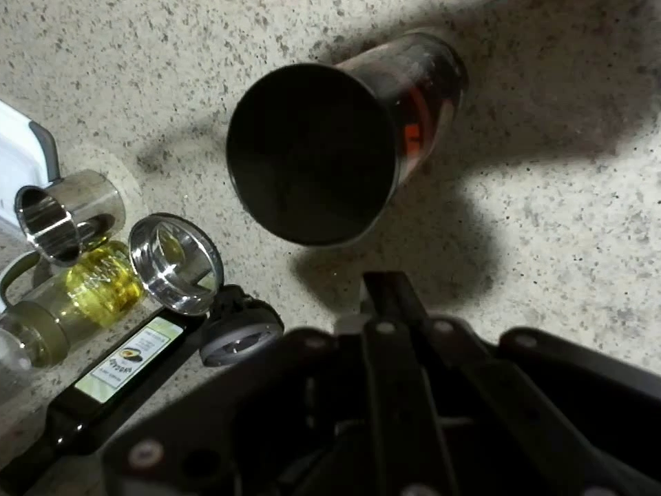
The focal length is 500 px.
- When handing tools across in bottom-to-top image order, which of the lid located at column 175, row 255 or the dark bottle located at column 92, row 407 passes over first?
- the dark bottle
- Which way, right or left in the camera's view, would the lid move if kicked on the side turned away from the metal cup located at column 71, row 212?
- left
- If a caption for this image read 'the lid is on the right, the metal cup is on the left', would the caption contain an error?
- no
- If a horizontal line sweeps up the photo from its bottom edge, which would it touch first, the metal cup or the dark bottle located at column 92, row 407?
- the dark bottle
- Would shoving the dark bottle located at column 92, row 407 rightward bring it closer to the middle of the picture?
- yes
